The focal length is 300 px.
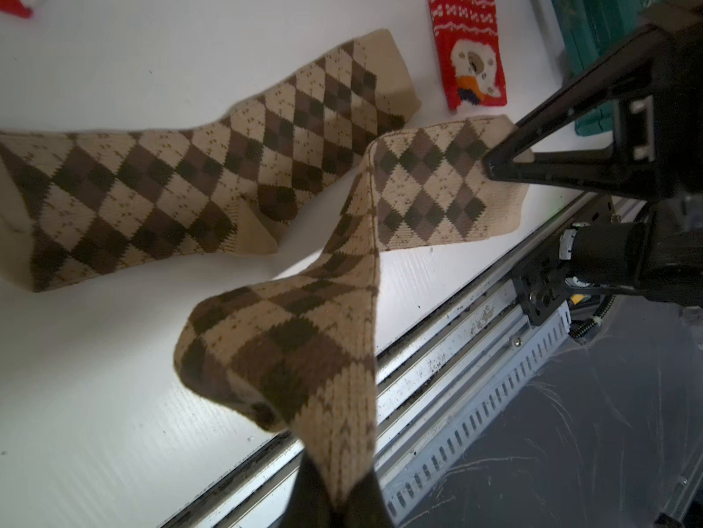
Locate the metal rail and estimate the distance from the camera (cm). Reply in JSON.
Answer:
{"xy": [464, 329], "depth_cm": 30.1}

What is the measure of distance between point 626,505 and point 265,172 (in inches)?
25.27

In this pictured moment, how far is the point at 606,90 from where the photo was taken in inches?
5.91

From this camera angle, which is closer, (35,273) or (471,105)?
(35,273)

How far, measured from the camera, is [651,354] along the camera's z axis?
0.47 meters

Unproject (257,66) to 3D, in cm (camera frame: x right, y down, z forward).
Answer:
(-6.7, -13.0, 20.4)

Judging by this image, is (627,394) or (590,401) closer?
(590,401)

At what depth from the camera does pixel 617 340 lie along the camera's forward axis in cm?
42.4

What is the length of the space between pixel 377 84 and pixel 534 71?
20.6 centimetres

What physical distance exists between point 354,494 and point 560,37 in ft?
1.55

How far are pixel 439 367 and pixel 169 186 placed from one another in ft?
0.87

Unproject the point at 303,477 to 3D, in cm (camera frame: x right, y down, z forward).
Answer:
(-1.1, 4.6, 6.8)

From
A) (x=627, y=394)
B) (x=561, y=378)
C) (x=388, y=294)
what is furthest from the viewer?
(x=627, y=394)

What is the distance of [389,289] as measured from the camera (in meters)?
0.26

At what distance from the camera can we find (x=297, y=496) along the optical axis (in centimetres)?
6.3

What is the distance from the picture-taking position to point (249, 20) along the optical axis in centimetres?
19.9

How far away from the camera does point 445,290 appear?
0.953 feet

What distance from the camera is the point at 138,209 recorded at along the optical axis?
17.2 cm
